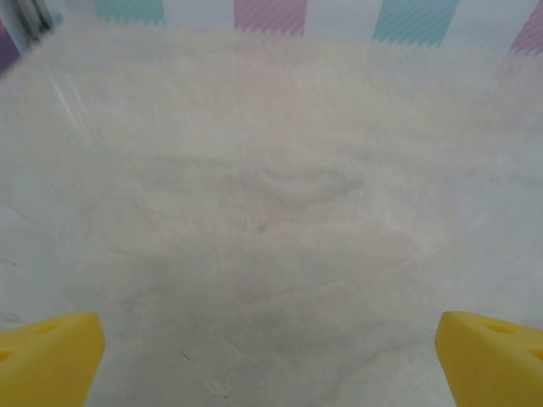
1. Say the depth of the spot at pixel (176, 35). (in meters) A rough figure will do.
0.39
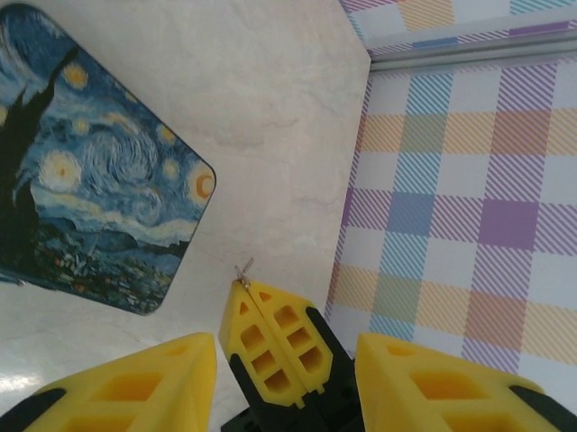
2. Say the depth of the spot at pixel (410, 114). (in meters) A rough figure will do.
0.78
